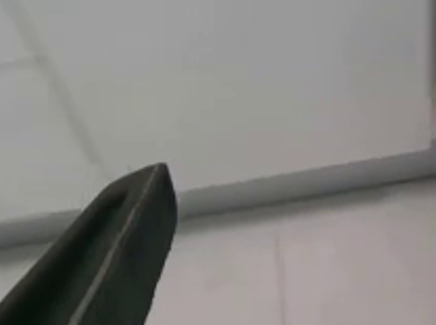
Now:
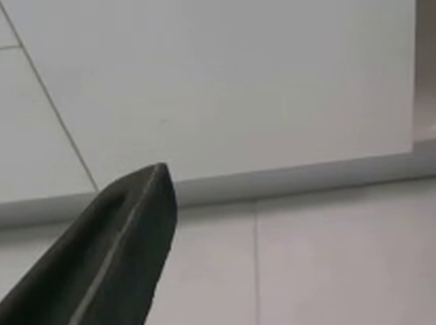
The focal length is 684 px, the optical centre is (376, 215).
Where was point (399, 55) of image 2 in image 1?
[414, 53]
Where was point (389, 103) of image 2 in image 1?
[405, 102]
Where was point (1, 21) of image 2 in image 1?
[21, 36]
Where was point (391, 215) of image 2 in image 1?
[410, 214]
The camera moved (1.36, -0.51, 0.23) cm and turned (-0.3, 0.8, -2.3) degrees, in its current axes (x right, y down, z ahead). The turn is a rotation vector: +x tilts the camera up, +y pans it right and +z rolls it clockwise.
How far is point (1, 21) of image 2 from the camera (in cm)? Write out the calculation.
In image 1: (21, 36)
Lens distortion: too large to triangulate
Estimated depth ≈ 63.2 cm
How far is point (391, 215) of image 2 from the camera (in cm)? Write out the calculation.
In image 1: (410, 214)
Lens distortion: small
Corrected for the turn = (410, 214) rotated by (0.3, -0.8, 2.3) degrees = (401, 212)
Disparity in x = 401 - 391 = 10 px
Pixels from centre = 401 - 376 = 25 px
Depth = (focal length · move right - pixels from centre · move ahead) / disparity = (684 · 1.36 - 25 · 0.23) / 10 = (930.24 - 5.75) / 10 = 924.49 / 10 = 92.4 cm
